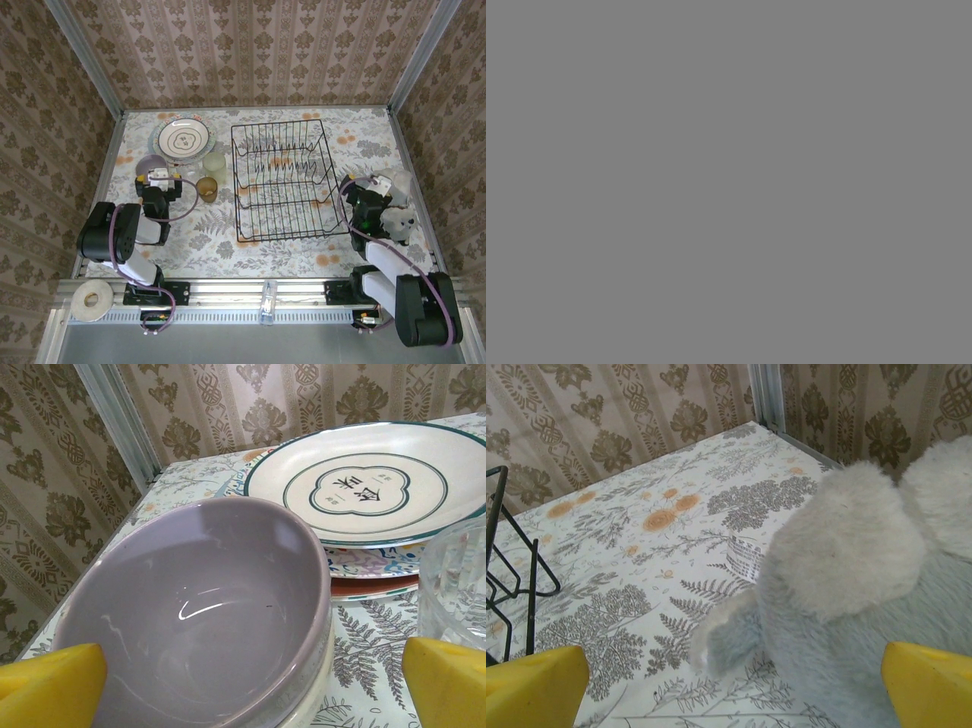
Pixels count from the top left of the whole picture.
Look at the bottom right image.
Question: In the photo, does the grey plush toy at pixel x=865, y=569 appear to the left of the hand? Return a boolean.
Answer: False

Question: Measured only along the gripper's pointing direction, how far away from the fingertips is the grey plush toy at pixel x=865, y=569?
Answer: Approximately 29 mm.

